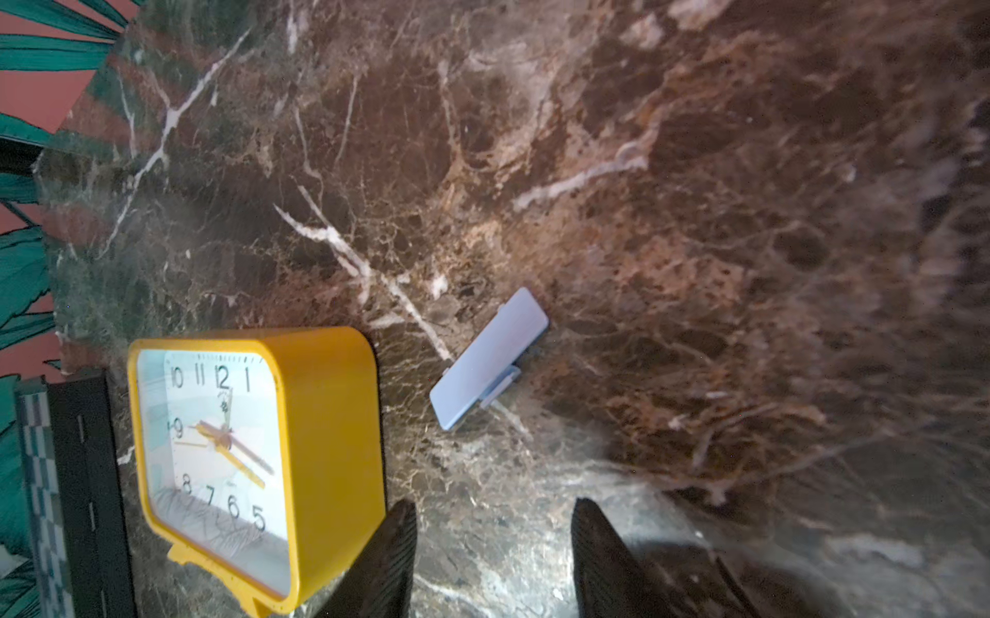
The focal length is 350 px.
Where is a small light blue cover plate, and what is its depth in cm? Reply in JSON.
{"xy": [482, 367], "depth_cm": 12.5}
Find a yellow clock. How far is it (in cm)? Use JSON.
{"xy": [256, 406], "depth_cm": 15.0}
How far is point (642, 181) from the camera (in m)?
0.10
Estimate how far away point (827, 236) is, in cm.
8.1
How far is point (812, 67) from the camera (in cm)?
8.1
